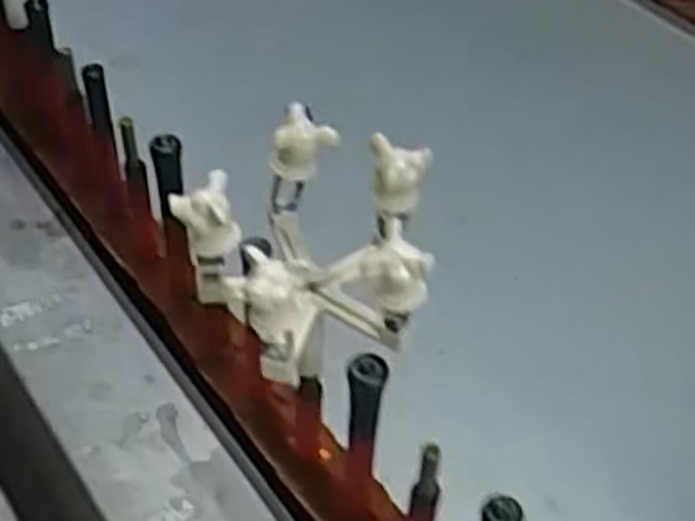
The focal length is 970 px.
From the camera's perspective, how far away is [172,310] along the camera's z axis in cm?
68.9

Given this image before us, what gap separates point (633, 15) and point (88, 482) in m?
0.733

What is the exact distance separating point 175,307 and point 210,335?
0.035m

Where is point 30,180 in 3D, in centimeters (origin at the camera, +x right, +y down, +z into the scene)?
(-26.0, -6.6, 79.1)

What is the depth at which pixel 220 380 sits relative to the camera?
0.680 m

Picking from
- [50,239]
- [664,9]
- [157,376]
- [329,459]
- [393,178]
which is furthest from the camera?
[664,9]

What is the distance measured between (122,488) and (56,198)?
269 millimetres

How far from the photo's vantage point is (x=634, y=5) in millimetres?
1026

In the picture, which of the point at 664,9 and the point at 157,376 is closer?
the point at 157,376

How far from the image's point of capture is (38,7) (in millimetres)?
722

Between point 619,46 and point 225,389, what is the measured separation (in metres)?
0.593

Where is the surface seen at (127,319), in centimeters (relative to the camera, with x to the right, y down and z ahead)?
(-16.1, 4.3, 70.9)

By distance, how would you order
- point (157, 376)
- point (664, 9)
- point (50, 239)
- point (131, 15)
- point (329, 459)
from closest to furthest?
point (329, 459), point (157, 376), point (50, 239), point (664, 9), point (131, 15)

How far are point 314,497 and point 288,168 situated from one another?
217mm

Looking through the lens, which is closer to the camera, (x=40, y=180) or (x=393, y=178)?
(x=393, y=178)

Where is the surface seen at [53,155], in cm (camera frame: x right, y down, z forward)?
(-24.2, -8.6, 79.4)

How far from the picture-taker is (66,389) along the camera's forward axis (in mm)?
668

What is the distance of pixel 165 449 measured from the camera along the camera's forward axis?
0.639 m

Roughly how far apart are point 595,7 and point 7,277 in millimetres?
677

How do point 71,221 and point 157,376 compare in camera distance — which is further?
point 71,221

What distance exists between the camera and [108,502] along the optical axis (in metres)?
0.613

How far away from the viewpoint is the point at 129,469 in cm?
62.8

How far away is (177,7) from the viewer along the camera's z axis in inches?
46.19
